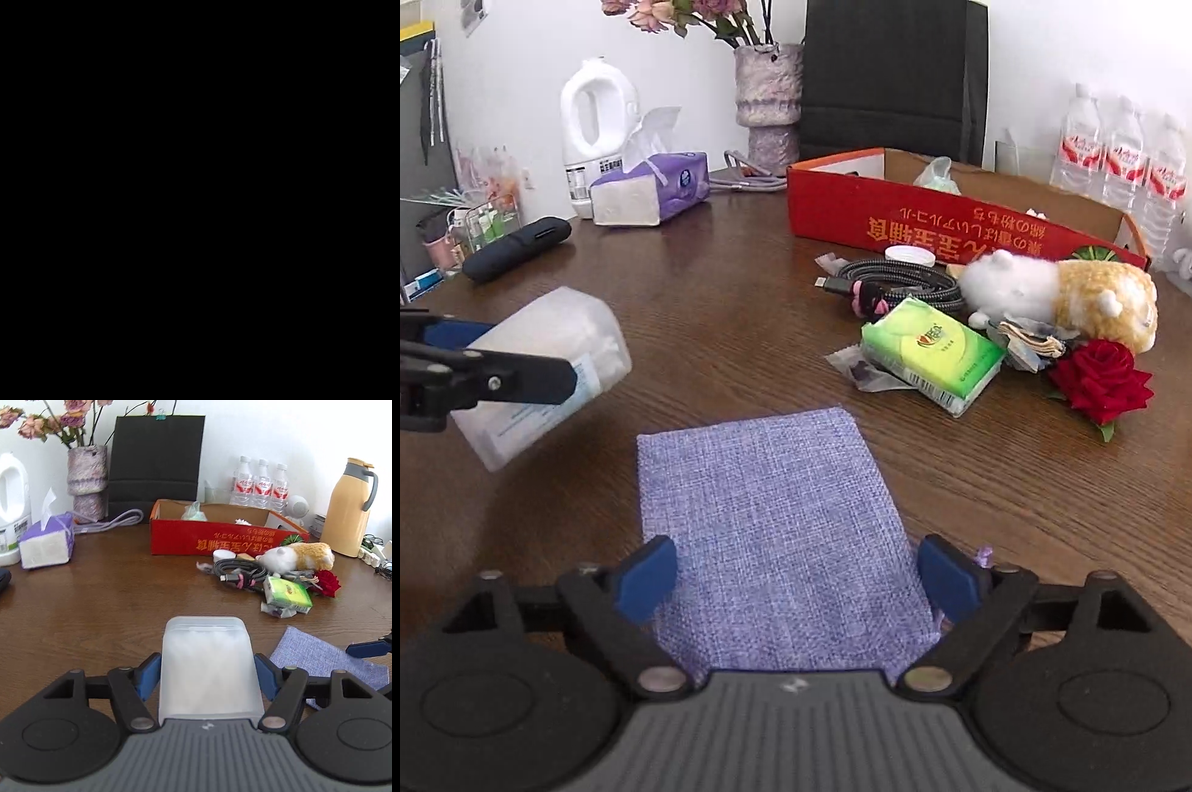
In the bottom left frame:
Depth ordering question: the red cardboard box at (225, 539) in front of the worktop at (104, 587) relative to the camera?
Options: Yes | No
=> No
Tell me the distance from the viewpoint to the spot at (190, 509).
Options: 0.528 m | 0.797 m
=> 0.528 m
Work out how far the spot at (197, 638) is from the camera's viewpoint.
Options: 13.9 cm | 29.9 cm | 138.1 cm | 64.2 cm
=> 13.9 cm
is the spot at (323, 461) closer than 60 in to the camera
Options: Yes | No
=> Yes
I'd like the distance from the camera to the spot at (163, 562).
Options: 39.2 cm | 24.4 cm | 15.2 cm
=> 39.2 cm
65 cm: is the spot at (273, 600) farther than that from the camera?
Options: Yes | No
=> No
